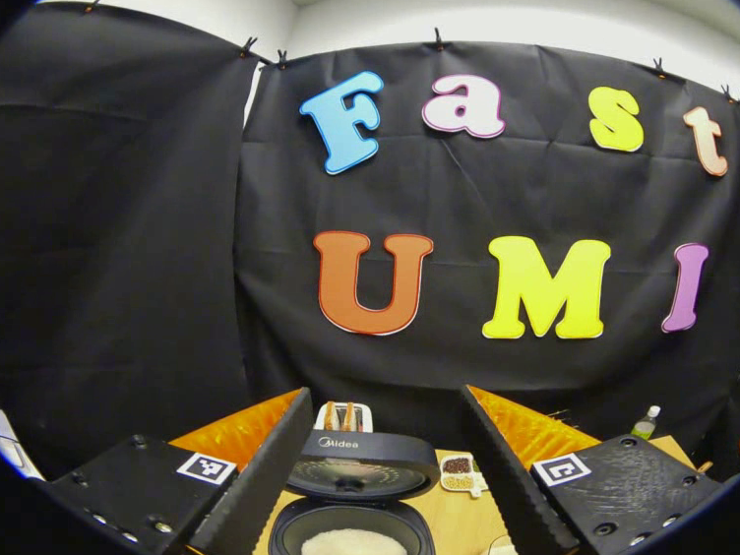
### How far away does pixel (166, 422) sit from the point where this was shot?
0.620 m

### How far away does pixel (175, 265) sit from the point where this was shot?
0.676 m

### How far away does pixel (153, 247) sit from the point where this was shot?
0.617 m

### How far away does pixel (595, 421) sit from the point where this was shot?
0.634 m

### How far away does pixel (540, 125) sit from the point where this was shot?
0.628 m

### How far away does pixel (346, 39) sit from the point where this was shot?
0.795 m

